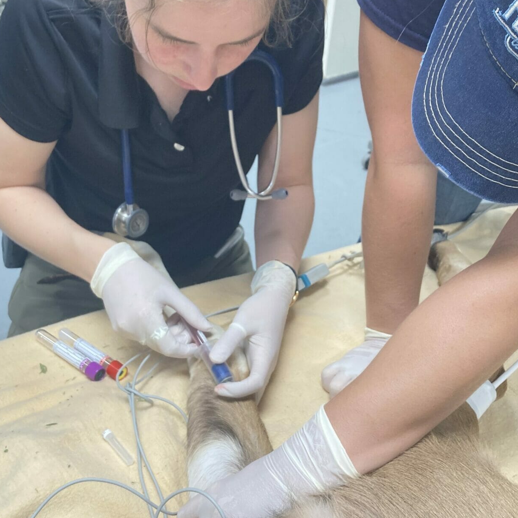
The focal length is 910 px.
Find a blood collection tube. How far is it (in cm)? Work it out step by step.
Position in the image: (71, 356)
Edges: (35, 332), (103, 377)
Apparent size = √((103 − 35)² + (377 − 332)²) = 82 px
Physical size ≈ 7.6 cm
Depth = focal length × physical size ÷ apparent size = 910 × 7.6 ÷ 82 = 84.3 cm
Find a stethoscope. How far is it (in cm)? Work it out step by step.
Position in the image: (140, 217)
Edges: (112, 227), (282, 100)
Apparent size = √((282 − 112)² + (227 − 100)²) = 212 px
Physical size ≈ 20.2 cm
Depth = focal length × physical size ÷ apparent size = 910 × 20.2 ÷ 212 = 86.7 cm
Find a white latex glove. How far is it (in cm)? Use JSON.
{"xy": [268, 487], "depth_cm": 71.5}
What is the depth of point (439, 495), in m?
0.691
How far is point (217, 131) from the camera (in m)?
0.880
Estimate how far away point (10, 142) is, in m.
0.834
